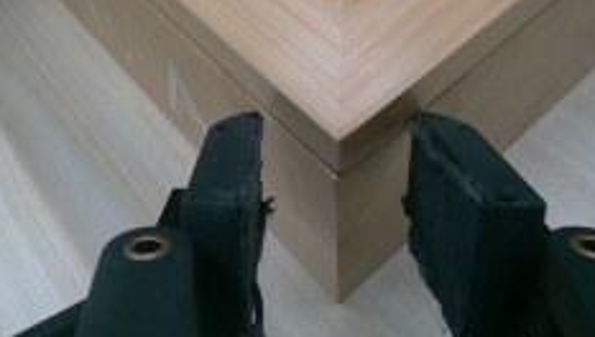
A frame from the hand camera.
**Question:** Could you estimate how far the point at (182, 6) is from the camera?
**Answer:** 10.1 centimetres

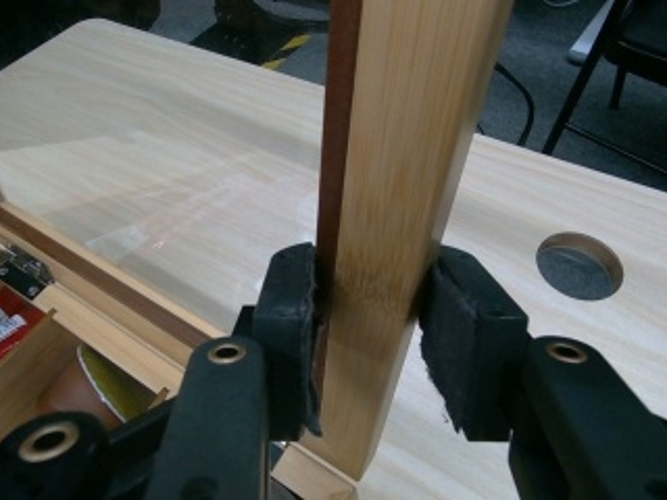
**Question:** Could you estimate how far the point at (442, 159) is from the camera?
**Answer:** 6.9 centimetres

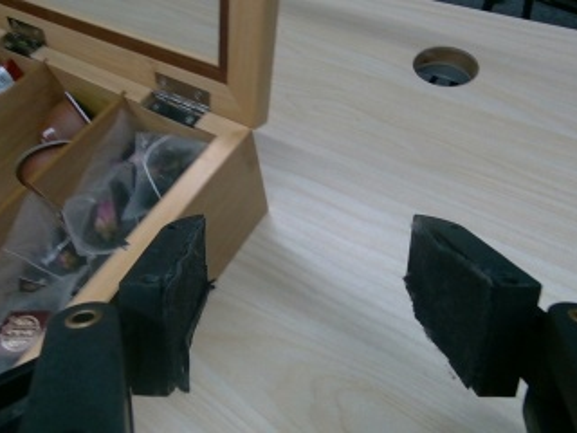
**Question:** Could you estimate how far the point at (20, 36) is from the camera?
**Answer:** 25.3 centimetres

